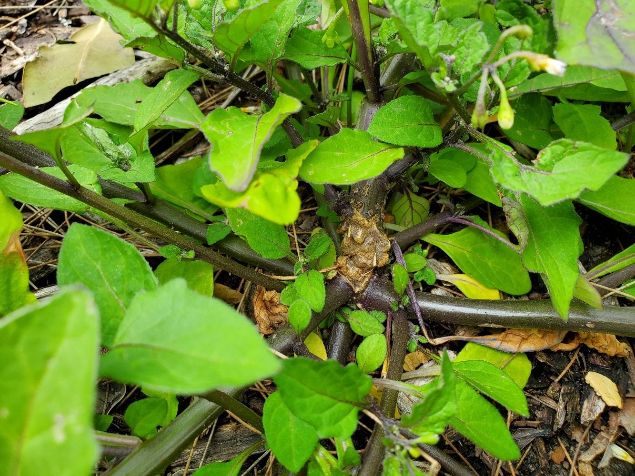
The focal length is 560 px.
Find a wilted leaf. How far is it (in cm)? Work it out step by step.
Pixel: (74, 62)
Edge pixels: (23, 87), (121, 38)
Size in pixels = √((121 - 23)² + (87 - 38)²) = 110 px
Actual size ≈ 6.5 cm
Distance from the camera = focal length × actual size / size in pixels = 560 × 6.5 / 110 = 33.1 cm
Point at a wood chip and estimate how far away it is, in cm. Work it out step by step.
Pixel: (604, 388)
Edge pixels: (588, 372), (621, 407)
Size in pixels = √((621 - 588)² + (407 - 372)²) = 48 px
Actual size ≈ 2.4 cm
Distance from the camera = focal length × actual size / size in pixels = 560 × 2.4 / 48 = 28.0 cm
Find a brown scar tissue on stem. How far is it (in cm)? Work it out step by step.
Pixel: (361, 249)
Edge pixels: (357, 292), (364, 218)
Size in pixels = √((364 - 357)² + (292 - 218)²) = 74 px
Actual size ≈ 3.6 cm
Distance from the camera = focal length × actual size / size in pixels = 560 × 3.6 / 74 = 27.2 cm
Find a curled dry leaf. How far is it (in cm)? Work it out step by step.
Pixel: (268, 310)
Edge pixels: (261, 286), (273, 332)
Size in pixels = √((273 - 261)² + (332 - 286)²) = 48 px
Actual size ≈ 2.4 cm
Distance from the camera = focal length × actual size / size in pixels = 560 × 2.4 / 48 = 28.0 cm
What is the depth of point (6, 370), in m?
0.15
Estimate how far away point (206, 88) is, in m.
0.36
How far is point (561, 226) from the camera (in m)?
0.23
